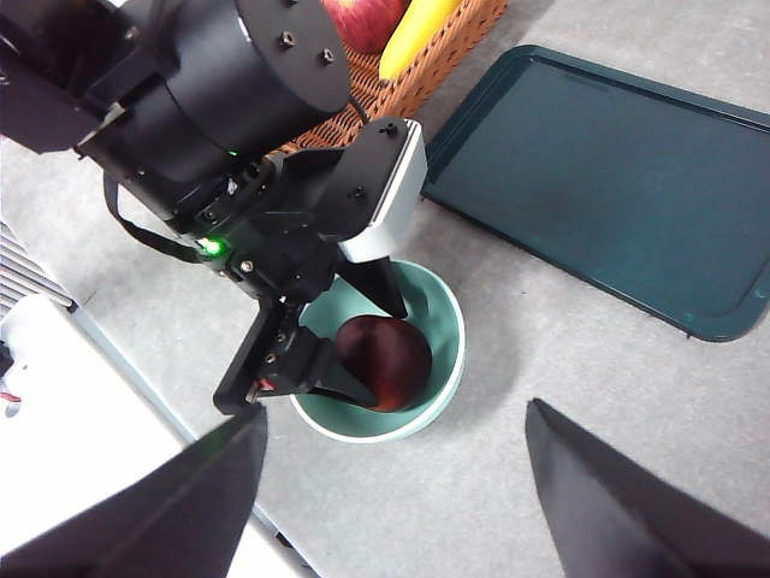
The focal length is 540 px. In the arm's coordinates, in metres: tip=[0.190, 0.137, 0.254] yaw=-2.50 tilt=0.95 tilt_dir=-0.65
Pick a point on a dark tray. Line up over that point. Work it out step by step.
Dark tray: at (602, 181)
Where the gripper would land: (536, 534)
Offset right in the image ~ 0.077 m
Offset up in the image ~ 0.228 m
Image right, in the arm's axes = (cos(yaw), sin(yaw)) = (cos(-2.50), sin(-2.50)) = (-0.801, -0.598)
Image up, in the arm's axes = (-sin(yaw), cos(yaw)) = (0.598, -0.801)
Move = offset right * image right + offset up * image up = 0.077 * (-0.801, -0.598) + 0.228 * (0.598, -0.801) = (0.075, -0.229) m
New position = tip + move = (0.190, 0.137) + (0.075, -0.229) = (0.265, -0.092) m
Length of the move = sqrt(0.075**2 + (-0.229)**2) = 0.241 m
Lined up before moving (within 0.02 m)? 0.241 >= 0.02, so no
